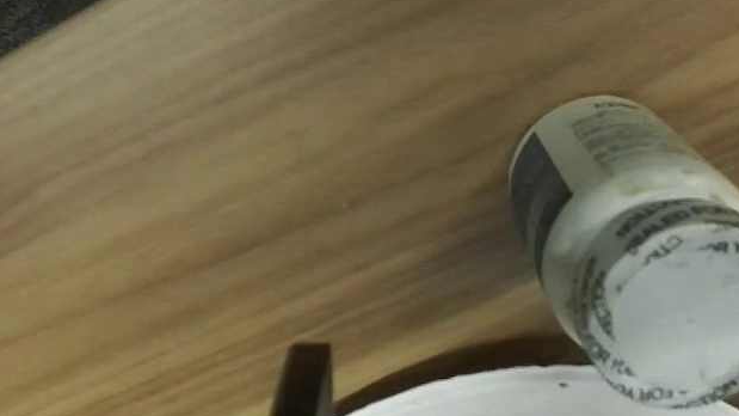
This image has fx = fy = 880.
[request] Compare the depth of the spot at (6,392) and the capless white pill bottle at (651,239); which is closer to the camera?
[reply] The capless white pill bottle at (651,239)
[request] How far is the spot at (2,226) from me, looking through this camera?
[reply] 247 mm
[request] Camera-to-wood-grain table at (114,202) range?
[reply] 243 mm
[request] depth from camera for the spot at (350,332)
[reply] 257 mm
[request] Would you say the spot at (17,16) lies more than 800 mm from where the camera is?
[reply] Yes
